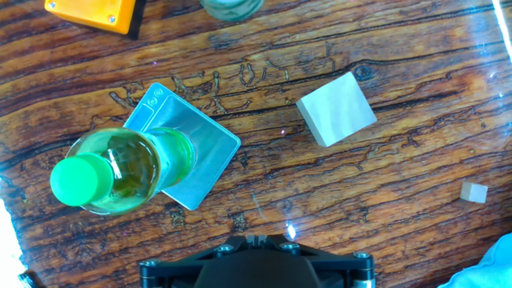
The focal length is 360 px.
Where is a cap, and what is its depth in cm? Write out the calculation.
Position in the image: (82, 173)
Edges: (74, 156), (89, 202)
Apparent span = √((89 − 74)² + (202 − 156)²) = 48 px
True span ≈ 2.9 cm
Depth = focal length × true span ÷ apparent span = 360 × 2.9 ÷ 48 = 21.8 cm
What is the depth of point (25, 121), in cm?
44.1
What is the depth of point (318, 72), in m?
0.435
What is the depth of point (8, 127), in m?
0.441
